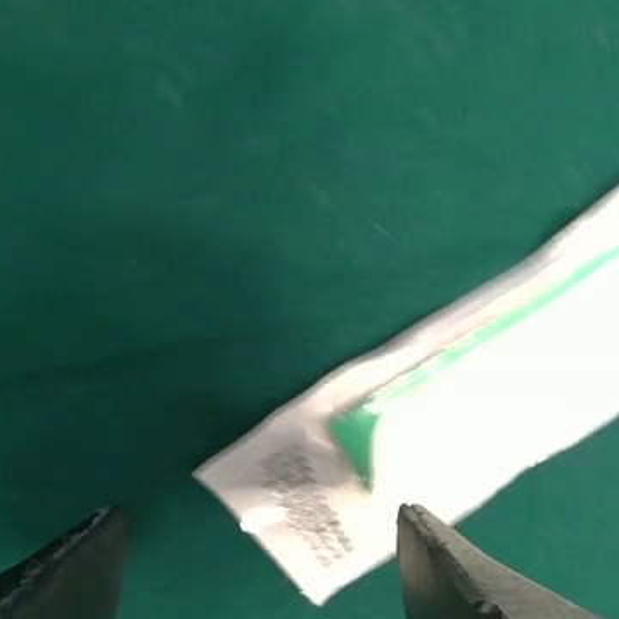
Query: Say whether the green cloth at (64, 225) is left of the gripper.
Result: yes
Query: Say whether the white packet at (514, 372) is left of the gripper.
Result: no
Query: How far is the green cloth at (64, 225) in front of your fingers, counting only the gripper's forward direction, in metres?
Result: 0.024 m
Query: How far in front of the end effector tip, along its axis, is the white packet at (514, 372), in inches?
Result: 1.3 in
